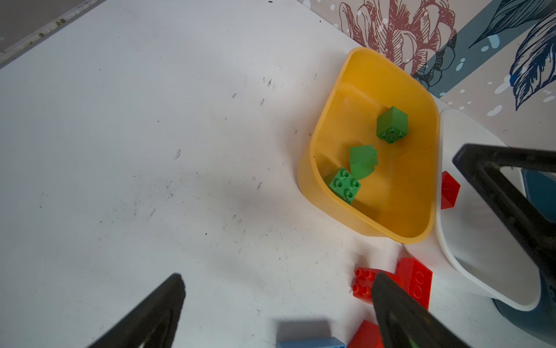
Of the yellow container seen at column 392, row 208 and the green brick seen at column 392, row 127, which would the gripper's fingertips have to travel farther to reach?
The green brick
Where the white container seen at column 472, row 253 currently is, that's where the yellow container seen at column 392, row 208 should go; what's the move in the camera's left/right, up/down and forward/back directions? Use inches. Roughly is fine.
6 in right, then 3 in down, then 1 in forward
